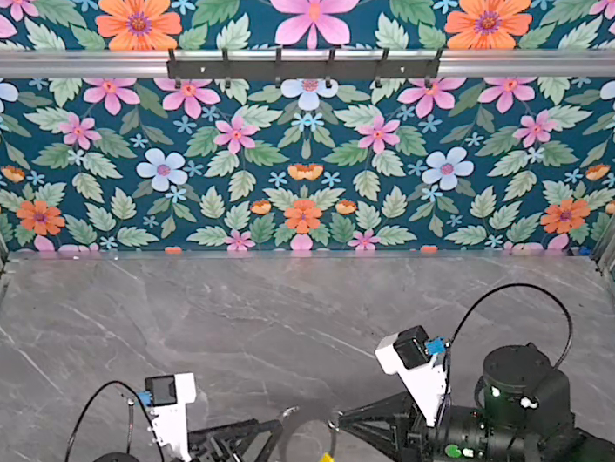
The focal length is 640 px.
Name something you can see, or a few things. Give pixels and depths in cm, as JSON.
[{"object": "black hook rail", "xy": [226, 67], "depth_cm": 94.0}]
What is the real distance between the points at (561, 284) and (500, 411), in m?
0.719
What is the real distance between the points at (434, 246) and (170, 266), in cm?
52.0
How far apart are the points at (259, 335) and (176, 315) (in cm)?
15.5
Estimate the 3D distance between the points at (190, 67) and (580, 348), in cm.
79.5
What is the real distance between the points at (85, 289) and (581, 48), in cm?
91.1
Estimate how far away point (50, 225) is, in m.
1.213
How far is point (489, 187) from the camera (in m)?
1.157
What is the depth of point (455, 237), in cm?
123.5
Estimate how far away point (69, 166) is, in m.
1.113
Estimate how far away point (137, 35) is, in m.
0.929
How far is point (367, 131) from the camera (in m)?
1.063
